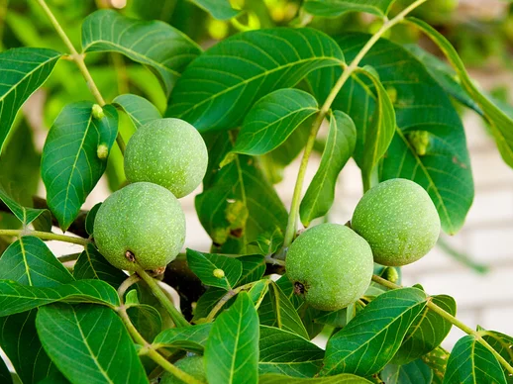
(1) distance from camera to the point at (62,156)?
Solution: ~0.537 meters.
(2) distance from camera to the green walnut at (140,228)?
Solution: ~0.493 meters.
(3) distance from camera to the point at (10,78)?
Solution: ~0.562 meters.
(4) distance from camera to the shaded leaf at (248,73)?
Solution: ~0.621 meters.
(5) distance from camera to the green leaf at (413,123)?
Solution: ~0.665 meters.
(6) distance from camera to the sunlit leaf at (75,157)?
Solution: ~0.538 meters.
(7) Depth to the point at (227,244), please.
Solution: ~0.673 meters.
